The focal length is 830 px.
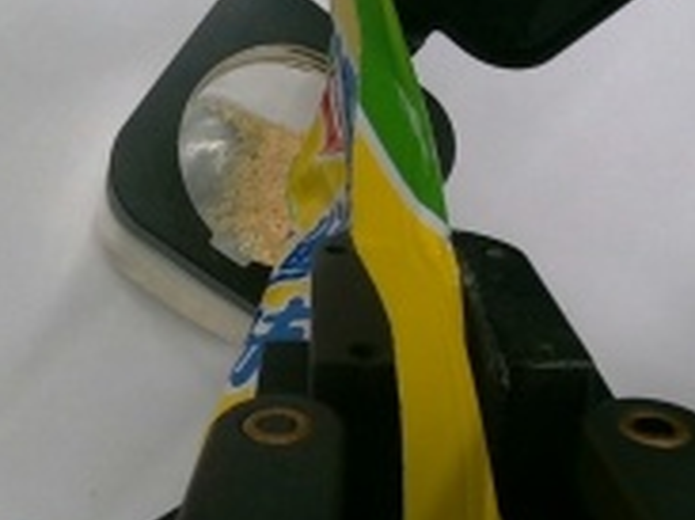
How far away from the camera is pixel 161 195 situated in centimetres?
19.3

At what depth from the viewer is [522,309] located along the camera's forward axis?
0.301 feet

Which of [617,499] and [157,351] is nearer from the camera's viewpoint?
[617,499]

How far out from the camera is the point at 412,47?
22.0cm

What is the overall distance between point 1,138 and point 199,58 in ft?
0.311

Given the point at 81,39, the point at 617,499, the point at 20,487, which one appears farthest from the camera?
the point at 81,39

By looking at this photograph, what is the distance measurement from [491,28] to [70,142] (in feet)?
0.463

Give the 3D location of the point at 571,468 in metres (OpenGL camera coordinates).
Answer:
(0.022, -0.021, -0.081)

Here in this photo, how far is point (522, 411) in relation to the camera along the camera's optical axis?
82 mm

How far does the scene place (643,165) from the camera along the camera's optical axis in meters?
0.342

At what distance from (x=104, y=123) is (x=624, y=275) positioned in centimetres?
20.7

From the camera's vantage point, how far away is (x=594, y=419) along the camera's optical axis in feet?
0.248

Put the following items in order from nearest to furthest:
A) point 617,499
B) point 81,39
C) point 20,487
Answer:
point 617,499, point 20,487, point 81,39

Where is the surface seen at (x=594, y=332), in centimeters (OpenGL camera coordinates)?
(9.7, -2.8, -32.4)

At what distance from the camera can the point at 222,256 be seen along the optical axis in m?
0.196

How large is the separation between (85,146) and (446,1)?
5.11 inches

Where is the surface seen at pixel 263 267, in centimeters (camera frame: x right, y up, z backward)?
(-2.0, -0.2, -19.9)

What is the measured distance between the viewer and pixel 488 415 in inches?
3.36

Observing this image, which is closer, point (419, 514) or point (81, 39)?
point (419, 514)

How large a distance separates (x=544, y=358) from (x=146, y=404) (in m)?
0.204

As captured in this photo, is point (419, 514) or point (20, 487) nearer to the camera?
point (419, 514)

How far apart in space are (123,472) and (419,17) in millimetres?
164

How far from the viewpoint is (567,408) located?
82mm
